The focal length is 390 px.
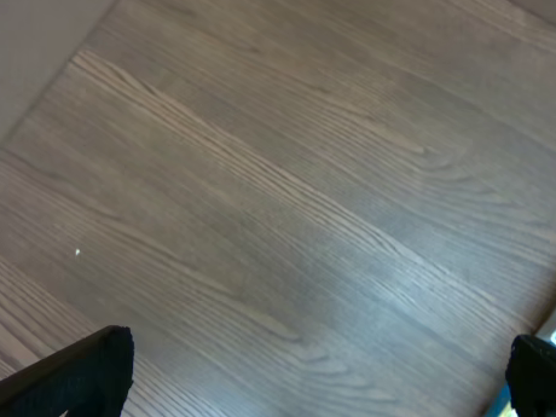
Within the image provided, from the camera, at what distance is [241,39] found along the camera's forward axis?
1.787 ft

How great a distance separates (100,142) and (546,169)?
0.582 m

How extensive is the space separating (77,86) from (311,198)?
348 millimetres

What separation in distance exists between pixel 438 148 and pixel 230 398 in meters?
0.401

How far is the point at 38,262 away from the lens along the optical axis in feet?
1.691

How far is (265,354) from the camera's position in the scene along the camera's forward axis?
0.470 metres

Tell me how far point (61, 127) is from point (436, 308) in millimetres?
535

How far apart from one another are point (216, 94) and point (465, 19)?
35.9 cm

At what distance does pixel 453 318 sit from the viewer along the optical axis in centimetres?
45.4

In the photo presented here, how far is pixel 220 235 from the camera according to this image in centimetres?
50.0

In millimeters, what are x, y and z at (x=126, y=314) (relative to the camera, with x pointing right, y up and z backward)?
(-181, -129, -494)

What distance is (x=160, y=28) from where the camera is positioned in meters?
0.559

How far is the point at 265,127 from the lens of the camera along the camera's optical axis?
519 millimetres

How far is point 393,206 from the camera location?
1.592 ft

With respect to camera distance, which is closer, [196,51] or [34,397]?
[34,397]

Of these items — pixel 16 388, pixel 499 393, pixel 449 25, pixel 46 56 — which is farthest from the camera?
pixel 46 56

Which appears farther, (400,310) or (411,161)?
(411,161)

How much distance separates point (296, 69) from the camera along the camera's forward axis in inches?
20.84

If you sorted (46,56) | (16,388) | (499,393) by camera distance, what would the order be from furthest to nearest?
(46,56), (499,393), (16,388)

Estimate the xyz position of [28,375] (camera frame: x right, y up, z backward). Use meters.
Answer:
(-0.043, -0.029, -0.072)

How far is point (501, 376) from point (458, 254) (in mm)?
151

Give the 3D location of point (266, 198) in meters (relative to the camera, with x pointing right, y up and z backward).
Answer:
(-0.013, 0.012, -0.502)
